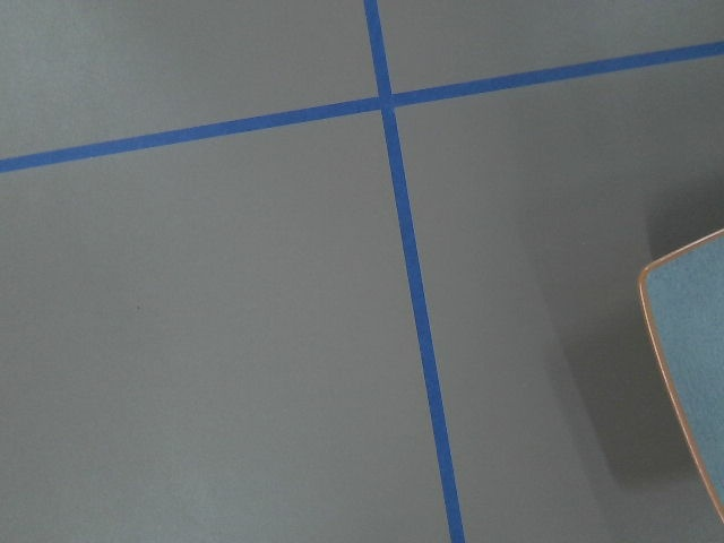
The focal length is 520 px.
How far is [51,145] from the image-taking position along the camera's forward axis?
15.62 inches

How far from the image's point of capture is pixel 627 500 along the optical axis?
0.38 meters

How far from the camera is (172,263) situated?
393 mm

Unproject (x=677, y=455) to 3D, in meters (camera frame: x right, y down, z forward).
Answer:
(0.229, 0.132, 0.381)

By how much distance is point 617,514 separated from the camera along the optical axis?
380mm

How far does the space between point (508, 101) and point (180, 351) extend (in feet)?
1.01

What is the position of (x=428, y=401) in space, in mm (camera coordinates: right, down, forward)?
(49, 94, 386)

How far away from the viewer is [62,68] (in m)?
0.40

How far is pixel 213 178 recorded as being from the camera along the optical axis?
39.4 centimetres

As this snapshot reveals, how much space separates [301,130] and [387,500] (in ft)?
0.92

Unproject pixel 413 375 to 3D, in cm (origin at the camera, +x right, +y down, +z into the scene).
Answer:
(3.8, 7.5, 38.7)

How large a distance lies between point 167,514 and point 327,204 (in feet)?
0.85

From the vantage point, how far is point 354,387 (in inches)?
15.26

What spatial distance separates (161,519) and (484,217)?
0.33 metres

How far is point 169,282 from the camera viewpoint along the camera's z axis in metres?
0.39

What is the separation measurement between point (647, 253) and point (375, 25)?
26.4 cm

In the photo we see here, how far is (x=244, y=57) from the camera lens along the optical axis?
0.40 m

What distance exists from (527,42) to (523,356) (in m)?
0.23
